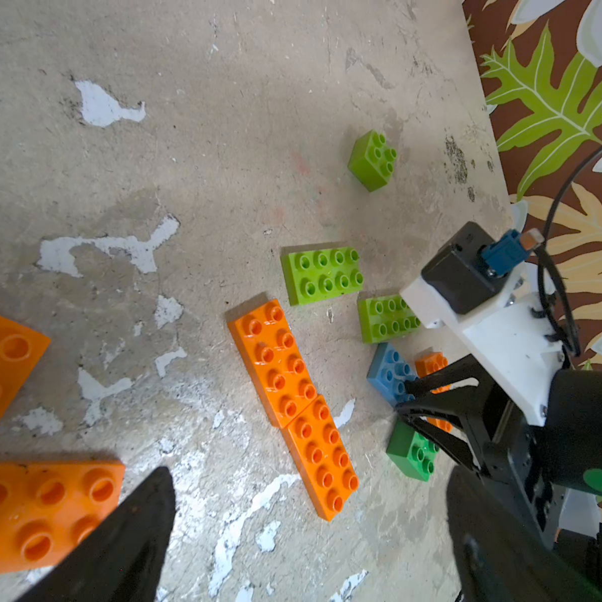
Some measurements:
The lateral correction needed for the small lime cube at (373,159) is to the right.
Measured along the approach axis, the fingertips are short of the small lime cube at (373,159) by 22.2 centimetres.
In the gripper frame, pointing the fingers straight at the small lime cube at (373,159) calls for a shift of 4.8 centimetres right and 5.8 centimetres up.
